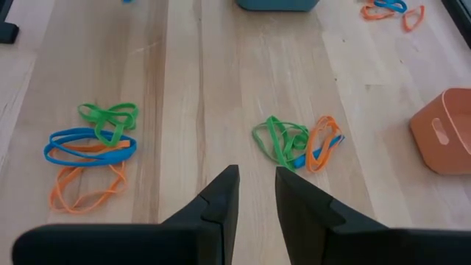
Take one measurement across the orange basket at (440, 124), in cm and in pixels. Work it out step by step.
True size ~ 9.6 cm
Edge pixels: (440, 95), (440, 173)
Apparent size = 173 - 95 = 78 px
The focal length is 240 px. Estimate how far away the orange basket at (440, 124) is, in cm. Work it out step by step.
Depth = focal length * true size / apparent size = 240 * 9.6 / 78 = 29.5 cm
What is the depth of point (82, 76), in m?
0.267
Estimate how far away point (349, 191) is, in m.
0.272
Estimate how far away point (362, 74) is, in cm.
35.3
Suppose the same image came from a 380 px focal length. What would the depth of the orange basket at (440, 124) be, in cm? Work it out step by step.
Depth = focal length * true size / apparent size = 380 * 9.6 / 78 = 46.8 cm
